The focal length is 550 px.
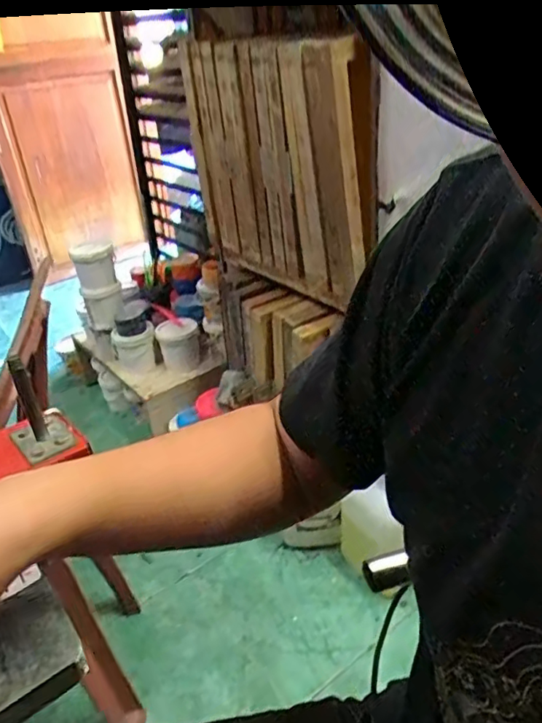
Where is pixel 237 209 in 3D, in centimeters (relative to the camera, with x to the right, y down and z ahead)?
(-7.8, -35.1, 128.1)

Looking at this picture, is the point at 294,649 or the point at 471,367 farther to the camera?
the point at 294,649

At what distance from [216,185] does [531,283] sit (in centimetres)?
107.6

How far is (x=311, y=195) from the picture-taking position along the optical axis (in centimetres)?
105.5

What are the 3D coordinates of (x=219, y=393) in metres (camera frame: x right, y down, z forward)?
(-0.132, 0.083, 1.424)

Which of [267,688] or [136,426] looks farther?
[136,426]

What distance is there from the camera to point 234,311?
1.411 meters

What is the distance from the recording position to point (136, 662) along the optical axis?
1.107 meters

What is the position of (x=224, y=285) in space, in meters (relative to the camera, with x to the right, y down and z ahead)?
(-0.125, -0.206, 1.503)

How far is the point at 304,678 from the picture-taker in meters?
1.092

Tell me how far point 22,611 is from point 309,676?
94.6 cm

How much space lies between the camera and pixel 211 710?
3.387ft

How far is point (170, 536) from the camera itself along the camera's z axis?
0.357 metres

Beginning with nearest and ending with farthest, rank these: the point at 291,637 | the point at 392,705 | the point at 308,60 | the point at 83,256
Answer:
the point at 392,705 → the point at 308,60 → the point at 291,637 → the point at 83,256

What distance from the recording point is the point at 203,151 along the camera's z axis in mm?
1304

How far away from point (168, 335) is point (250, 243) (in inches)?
18.61

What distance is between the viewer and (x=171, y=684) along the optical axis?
1087 mm

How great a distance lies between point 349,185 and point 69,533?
2.711ft

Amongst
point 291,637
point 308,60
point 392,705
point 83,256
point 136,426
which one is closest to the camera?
point 392,705

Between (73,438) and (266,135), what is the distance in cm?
81.3

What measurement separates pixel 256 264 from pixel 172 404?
53.5cm

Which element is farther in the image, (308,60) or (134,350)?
(134,350)

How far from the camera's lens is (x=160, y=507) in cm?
34.0
